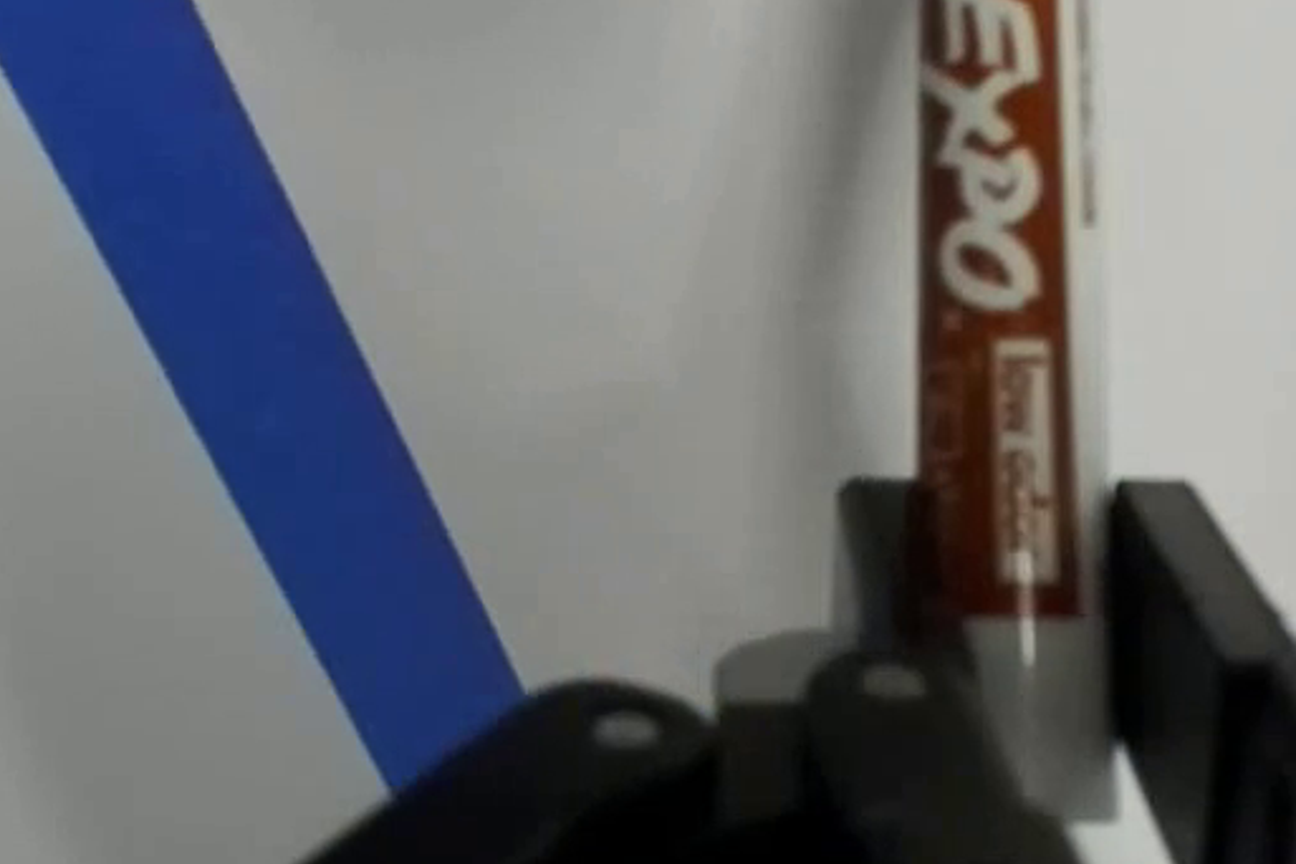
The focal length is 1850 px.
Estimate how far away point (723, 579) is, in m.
0.25
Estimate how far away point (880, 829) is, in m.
0.10
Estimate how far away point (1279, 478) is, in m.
0.25
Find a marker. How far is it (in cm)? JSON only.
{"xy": [1014, 312], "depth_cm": 17.3}
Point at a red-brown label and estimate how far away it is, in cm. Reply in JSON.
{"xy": [991, 8], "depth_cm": 17.9}
